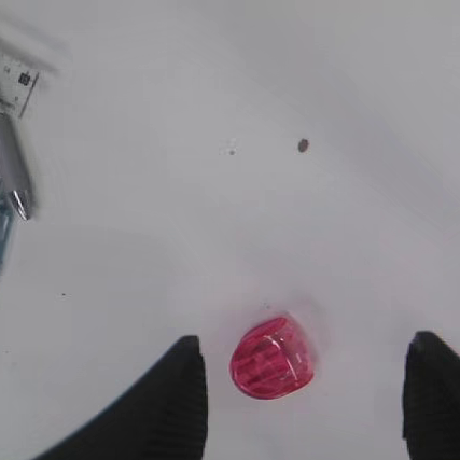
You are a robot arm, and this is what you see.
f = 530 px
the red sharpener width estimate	4.4 cm
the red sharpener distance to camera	27.6 cm
